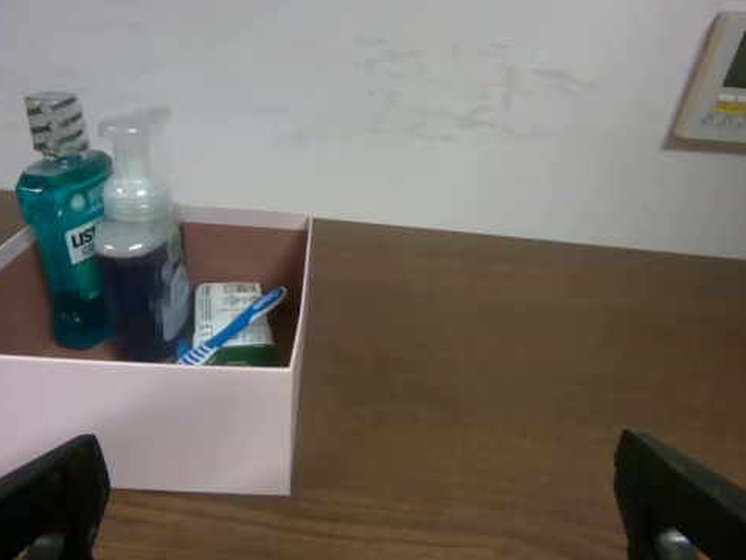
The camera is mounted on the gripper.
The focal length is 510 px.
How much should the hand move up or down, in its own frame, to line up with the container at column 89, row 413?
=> You'd move 9.1 cm down.
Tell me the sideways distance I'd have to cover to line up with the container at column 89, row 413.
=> It comes to 12.8 cm left.
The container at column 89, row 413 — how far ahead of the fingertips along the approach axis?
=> 12.4 cm in the pointing direction.
